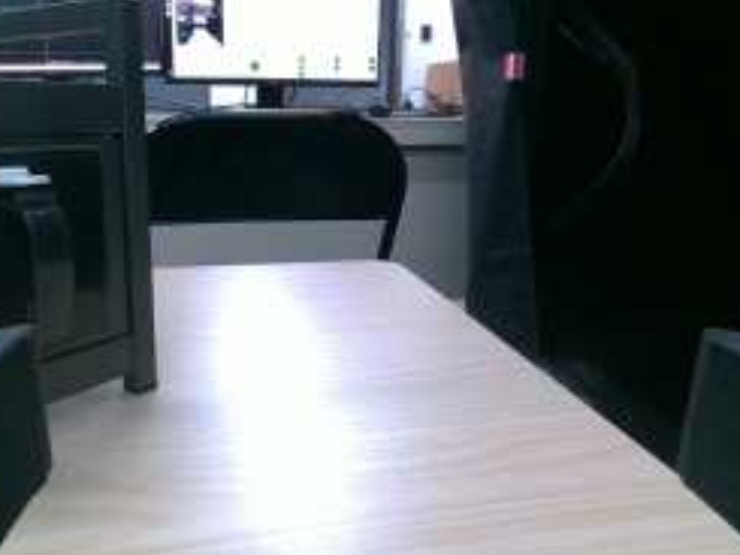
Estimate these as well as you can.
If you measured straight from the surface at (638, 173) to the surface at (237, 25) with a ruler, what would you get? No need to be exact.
approx. 113 cm
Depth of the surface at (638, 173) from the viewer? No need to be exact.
approx. 136 cm
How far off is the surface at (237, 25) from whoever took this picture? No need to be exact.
approx. 183 cm
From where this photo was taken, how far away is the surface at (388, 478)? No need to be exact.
approx. 27 cm
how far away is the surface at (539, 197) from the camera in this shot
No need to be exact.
approx. 145 cm
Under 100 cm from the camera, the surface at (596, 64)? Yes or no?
no
